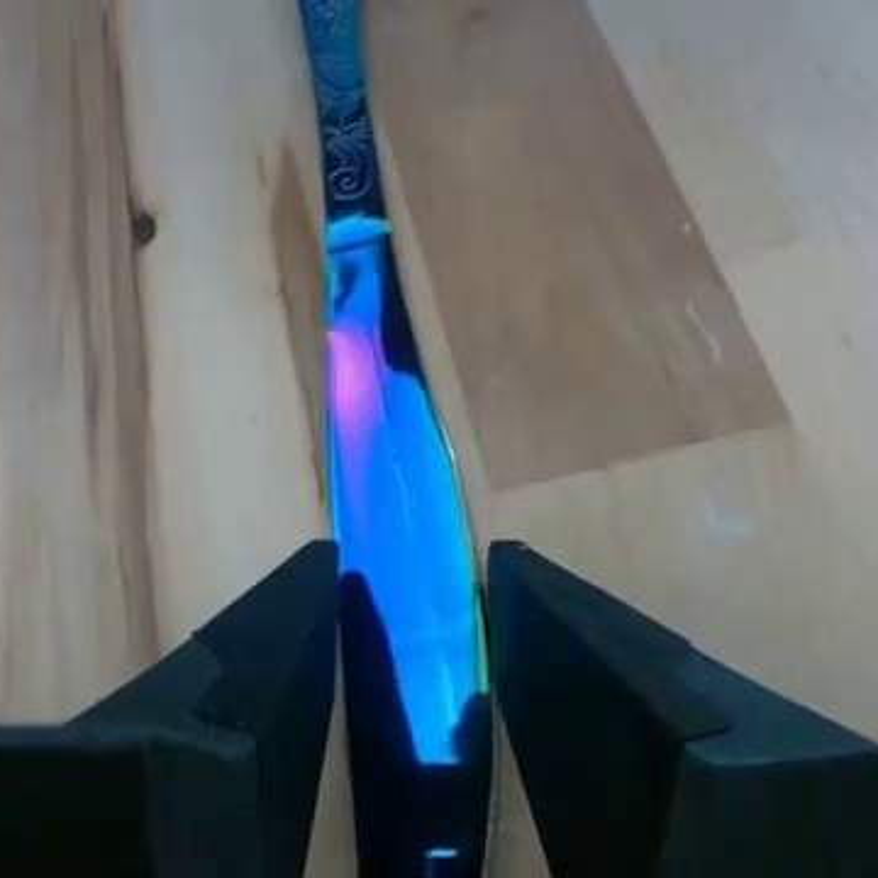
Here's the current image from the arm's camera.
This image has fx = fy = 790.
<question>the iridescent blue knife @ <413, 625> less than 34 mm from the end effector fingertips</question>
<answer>yes</answer>
